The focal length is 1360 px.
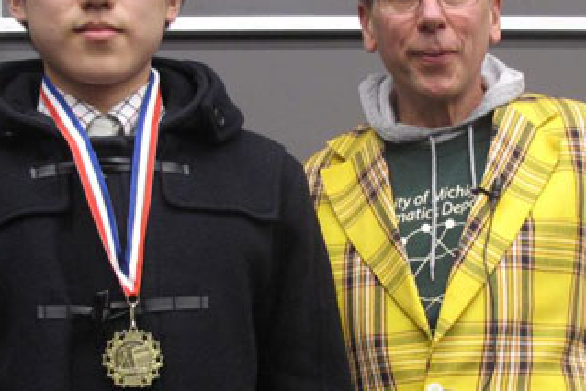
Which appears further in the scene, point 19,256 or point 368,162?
point 368,162

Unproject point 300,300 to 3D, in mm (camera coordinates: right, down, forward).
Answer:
(12, 170, 2212)

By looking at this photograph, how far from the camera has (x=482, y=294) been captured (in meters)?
2.44

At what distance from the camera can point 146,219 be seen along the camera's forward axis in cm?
206

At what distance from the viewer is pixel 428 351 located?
243 centimetres

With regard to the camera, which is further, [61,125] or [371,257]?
[371,257]

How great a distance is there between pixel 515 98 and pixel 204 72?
0.72 m

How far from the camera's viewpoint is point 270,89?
12.7 feet

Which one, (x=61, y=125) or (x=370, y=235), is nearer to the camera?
(x=61, y=125)

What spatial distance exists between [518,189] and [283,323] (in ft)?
1.88

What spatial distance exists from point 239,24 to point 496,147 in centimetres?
147

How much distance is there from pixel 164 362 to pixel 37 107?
1.63 ft

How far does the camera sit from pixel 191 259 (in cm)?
208

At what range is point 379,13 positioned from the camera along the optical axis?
269 centimetres

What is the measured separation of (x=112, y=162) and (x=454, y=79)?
31.4 inches

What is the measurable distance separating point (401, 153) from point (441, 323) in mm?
421

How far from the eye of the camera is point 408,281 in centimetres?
248

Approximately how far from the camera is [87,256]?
2054 millimetres

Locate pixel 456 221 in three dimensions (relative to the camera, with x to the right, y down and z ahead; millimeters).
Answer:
(304, 48, 2535)

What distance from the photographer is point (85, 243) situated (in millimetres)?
2062

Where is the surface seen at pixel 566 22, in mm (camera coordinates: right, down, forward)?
(800, -505, 3991)
